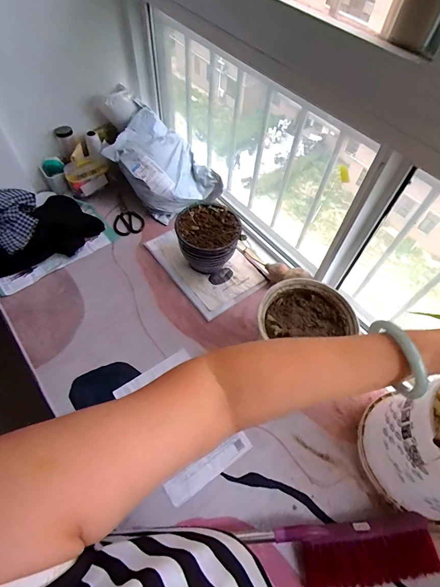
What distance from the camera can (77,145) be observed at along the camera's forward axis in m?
1.058

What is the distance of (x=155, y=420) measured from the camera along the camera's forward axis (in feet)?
0.811

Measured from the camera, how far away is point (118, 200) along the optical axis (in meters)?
1.132

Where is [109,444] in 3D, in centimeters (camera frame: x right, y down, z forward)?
(-7.5, 10.3, 21.8)

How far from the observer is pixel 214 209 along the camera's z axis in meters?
0.929

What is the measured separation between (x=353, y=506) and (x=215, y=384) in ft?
2.054

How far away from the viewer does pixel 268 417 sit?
0.314 meters

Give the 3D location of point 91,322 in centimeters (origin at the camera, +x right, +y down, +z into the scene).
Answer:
(-35.1, 7.8, 87.4)

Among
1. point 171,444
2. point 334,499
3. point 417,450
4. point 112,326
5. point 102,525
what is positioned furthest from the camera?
point 112,326

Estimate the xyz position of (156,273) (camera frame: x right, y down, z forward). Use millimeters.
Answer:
(-194, -61, 988)

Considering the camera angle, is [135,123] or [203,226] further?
[135,123]

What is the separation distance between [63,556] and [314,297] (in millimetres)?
690

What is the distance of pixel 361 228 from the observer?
27.87 inches

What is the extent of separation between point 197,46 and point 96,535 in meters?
1.253

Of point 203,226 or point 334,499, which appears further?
point 203,226

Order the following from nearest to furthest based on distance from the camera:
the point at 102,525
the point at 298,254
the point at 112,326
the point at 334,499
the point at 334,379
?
the point at 102,525 → the point at 334,379 → the point at 334,499 → the point at 112,326 → the point at 298,254

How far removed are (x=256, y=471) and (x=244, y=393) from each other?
0.524m

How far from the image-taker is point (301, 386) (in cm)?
29.6

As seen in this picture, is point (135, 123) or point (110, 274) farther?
point (135, 123)

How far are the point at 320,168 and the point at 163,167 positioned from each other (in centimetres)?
48.8

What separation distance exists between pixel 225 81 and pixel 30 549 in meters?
1.126

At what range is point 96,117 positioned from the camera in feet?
3.526

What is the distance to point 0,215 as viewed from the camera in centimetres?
93.9
